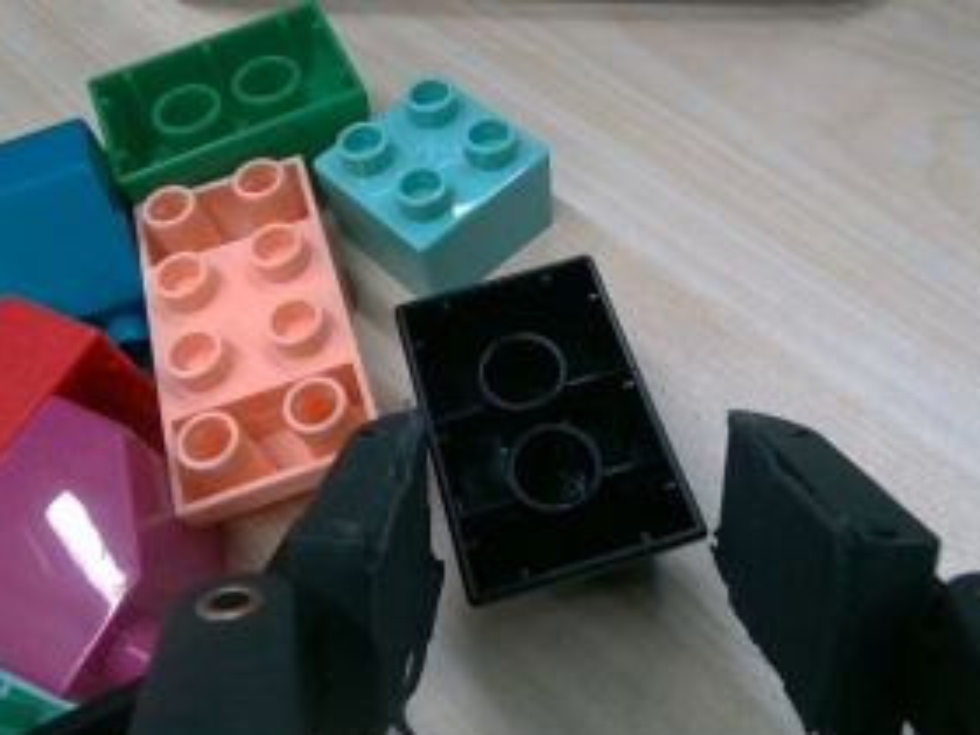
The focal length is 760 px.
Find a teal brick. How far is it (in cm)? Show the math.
Pixel: (432, 155)
Opposite edges: (360, 247), (513, 125)
Size in the image = √((513 − 360)² + (247 − 125)²) = 196 px
Actual size ≈ 3.7 cm
Distance from the camera = focal length × actual size ÷ size in the image = 760 × 3.7 ÷ 196 = 14.3 cm
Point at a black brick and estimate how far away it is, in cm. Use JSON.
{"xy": [554, 428], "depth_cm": 9.3}
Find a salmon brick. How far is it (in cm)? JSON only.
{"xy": [246, 330], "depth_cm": 12.2}
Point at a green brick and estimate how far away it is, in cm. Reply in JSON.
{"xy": [232, 96], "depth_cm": 15.5}
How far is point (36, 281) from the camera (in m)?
0.128
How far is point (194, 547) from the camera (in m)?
0.110
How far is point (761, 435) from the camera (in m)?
0.085
